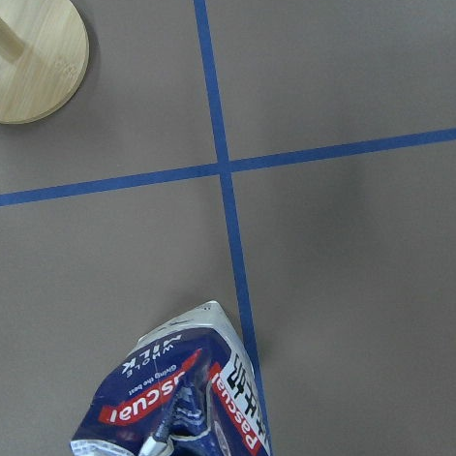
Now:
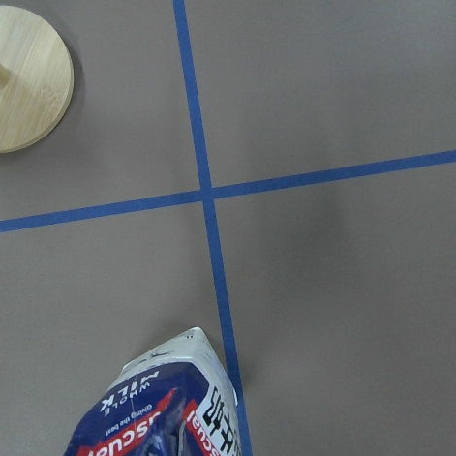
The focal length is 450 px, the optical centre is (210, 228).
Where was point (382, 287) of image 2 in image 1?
[401, 262]
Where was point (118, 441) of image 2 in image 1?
[142, 400]
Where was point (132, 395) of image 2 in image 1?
[155, 357]
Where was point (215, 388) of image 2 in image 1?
[237, 355]
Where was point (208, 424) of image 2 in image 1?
[232, 387]
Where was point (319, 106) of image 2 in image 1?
[339, 78]
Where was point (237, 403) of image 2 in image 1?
[254, 376]
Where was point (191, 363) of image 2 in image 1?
[212, 329]
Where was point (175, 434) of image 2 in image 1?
[203, 390]
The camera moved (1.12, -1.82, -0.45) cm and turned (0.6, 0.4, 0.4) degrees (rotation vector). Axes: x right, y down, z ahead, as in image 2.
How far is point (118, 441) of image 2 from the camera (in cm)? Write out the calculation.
Same point in image 1: (142, 400)
Lens distortion: small
With the camera's turn undone = (142, 400) rotated by (-0.6, -0.4, -0.4) degrees = (140, 406)
Disparity in y = 406 - 441 = -35 px
Pixels from centre = 406 - 228 = 178 px
Depth = (focal length × move down - pixels from centre × move ahead) / disparity = (450 × (-1.82) - 178 × (-0.45)) / (-35) = (-819 - (-80.1)) / (-35) = -738.9 / (-35) = 21.1 cm
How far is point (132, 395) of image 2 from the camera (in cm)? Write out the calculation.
Same point in image 1: (155, 357)
Lens distortion: small
With the camera's turn undone = (155, 357) rotated by (-0.6, -0.4, -0.4) degrees = (153, 363)
Disparity in y = 363 - 395 = -32 px
Pixels from centre = 363 - 228 = 135 px
Depth = (focal length × move down - pixels from centre × move ahead) / disparity = (450 × (-1.82) - 135 × (-0.45)) / (-32) = (-819 - (-60.75)) / (-32) = -758.25 / (-32) = 23.7 cm
